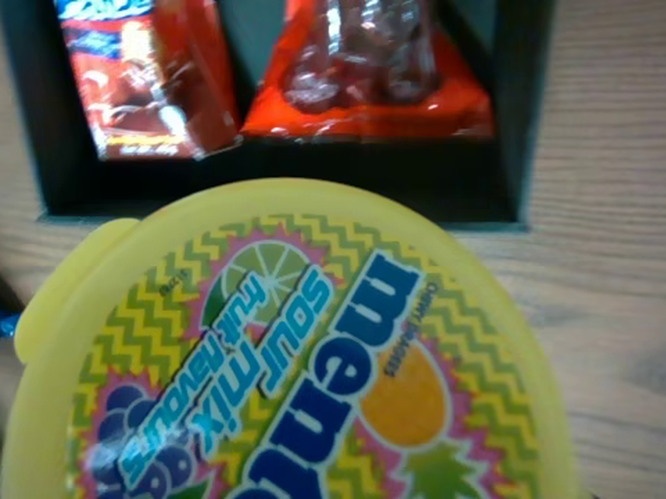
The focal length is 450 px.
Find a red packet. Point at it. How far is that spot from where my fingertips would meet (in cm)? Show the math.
Where the fingertips would meet: at (272, 412), depth ≈ 9.5 cm
Red packet: at (146, 43), depth ≈ 17.8 cm
Forward = object depth − fingertip depth = 17.8 − 9.5 = 8.3 cm
Right of the fingertips ≈ -5.0 cm
Down from the fingertips ≈ -11.6 cm
Total distance = √(forward² + right² + down²) = √(8.3² + (-5.0)² + (-11.6)²) = 15.1 cm
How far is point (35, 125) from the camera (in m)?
0.193
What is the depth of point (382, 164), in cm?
21.8
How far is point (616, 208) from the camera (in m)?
0.213
